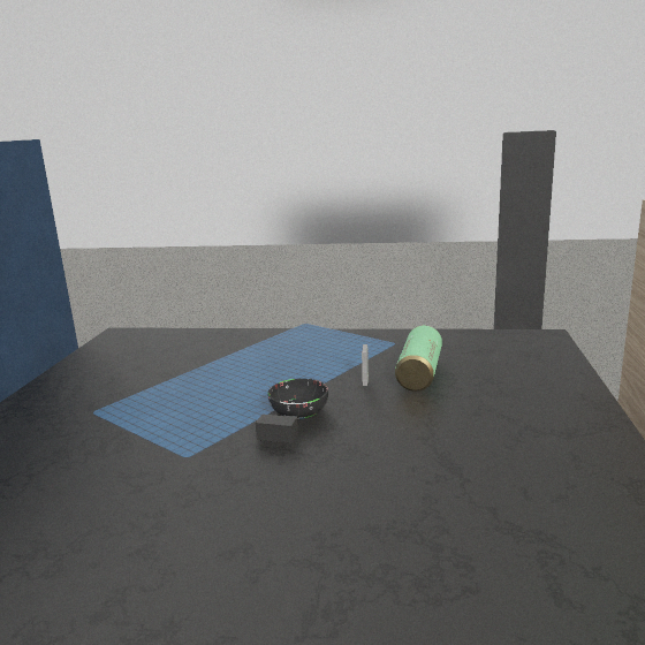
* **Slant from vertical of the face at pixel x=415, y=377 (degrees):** 0 degrees
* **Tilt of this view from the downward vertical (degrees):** 72 degrees
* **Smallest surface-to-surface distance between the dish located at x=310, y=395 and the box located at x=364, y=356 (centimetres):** 7.0 centimeters
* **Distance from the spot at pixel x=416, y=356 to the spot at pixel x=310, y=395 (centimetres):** 15.2 centimeters
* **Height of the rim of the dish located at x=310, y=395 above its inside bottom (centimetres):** 2.4 centimeters
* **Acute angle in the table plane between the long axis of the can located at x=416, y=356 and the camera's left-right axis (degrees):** 74 degrees
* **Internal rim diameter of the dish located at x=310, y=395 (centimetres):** 7.4 centimeters
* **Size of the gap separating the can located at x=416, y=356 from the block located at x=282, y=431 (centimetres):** 17.3 centimeters
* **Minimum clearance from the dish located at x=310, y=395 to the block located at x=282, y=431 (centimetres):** 2.4 centimeters
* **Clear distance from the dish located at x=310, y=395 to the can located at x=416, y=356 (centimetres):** 10.1 centimeters
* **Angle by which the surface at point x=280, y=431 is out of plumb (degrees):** 1 degree
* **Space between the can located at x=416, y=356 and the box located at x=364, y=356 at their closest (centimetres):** 4.0 centimeters
